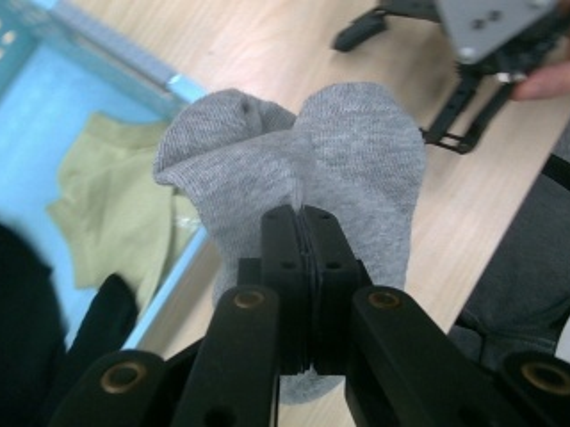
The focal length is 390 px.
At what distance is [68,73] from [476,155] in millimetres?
333

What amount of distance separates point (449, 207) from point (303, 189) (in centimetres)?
24.8

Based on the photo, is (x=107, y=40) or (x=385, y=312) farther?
(x=107, y=40)

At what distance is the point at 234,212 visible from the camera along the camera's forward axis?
0.11 m

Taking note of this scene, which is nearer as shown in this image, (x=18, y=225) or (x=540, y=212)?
(x=18, y=225)

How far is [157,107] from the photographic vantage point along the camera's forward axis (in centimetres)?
27.4

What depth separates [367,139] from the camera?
120 millimetres

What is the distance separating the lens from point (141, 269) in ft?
0.92

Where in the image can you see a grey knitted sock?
(300,168)

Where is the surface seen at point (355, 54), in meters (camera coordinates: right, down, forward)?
(0.057, -0.129, 0.318)

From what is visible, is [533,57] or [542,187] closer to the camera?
[533,57]

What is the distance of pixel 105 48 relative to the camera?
0.722 feet

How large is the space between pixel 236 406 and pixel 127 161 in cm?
26.3

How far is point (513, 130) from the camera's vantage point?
0.33 metres

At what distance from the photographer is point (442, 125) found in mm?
270

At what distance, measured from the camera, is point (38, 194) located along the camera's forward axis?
0.926ft

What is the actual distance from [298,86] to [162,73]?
0.408 feet

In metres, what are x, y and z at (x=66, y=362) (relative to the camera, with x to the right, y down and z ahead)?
(-0.161, 0.110, 0.273)
